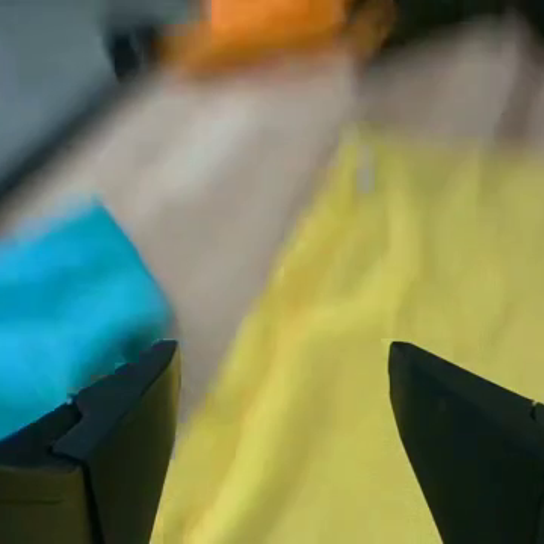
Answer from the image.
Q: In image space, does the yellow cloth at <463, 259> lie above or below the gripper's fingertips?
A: Above.
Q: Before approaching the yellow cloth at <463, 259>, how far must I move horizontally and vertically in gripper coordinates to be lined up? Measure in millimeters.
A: Right 111 mm, down 27 mm.
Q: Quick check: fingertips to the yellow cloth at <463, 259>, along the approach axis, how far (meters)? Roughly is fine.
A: 0.16 m.
